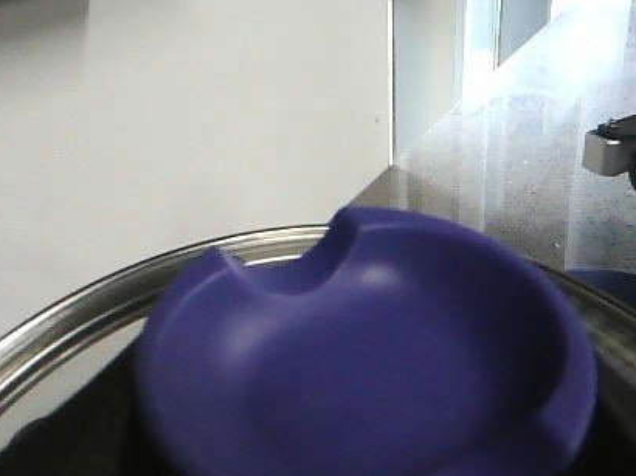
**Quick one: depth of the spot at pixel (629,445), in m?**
0.083 m

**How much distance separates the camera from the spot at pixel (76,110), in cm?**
43.1 cm

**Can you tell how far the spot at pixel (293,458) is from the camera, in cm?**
10.4 cm

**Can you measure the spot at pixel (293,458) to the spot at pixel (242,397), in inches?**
0.4 in

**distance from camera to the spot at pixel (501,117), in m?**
0.940 m

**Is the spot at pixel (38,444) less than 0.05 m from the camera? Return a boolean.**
false

